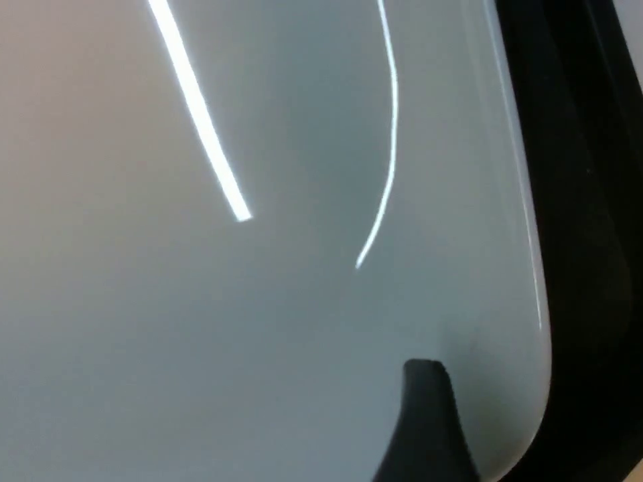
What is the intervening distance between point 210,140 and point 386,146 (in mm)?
48

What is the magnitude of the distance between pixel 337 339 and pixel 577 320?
6.2 centimetres

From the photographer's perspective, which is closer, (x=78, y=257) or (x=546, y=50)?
(x=546, y=50)

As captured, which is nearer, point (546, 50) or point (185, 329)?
point (546, 50)

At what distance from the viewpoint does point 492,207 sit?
143 millimetres

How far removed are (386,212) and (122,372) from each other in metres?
0.088

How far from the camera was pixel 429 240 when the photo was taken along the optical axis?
15.4 centimetres

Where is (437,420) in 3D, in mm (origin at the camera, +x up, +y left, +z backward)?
(-27, -17, -91)

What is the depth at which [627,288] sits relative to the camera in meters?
0.149

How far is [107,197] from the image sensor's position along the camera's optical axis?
17.0 cm

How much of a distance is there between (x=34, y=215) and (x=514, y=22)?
5.41 inches

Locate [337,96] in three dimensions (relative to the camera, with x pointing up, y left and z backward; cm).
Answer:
(3.8, -0.4, -15.9)

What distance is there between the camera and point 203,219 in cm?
17.0

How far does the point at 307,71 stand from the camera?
0.159 metres

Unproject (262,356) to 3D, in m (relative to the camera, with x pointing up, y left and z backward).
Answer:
(-0.033, 0.017, -0.171)

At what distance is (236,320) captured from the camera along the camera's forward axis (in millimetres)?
171

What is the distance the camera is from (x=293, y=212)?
167 millimetres

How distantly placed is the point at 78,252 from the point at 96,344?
2.7cm

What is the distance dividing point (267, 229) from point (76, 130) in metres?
0.058

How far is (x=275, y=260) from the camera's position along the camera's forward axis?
0.169 m
